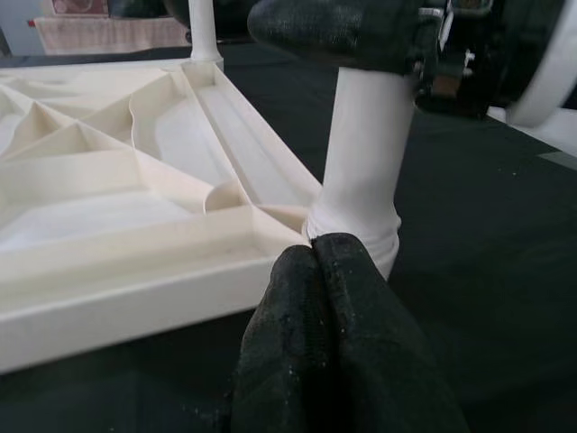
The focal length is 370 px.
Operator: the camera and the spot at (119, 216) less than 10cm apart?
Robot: no
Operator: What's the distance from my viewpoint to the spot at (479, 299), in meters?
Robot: 0.215m, roughly.
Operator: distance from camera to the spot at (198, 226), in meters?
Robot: The spot at (198, 226) sits about 0.198m away.
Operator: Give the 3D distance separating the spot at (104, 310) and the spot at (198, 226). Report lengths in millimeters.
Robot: Best guess: 60mm.
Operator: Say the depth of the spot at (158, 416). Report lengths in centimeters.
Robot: Around 15.7cm.
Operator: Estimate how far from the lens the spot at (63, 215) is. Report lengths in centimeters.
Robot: The depth is 23.9cm.
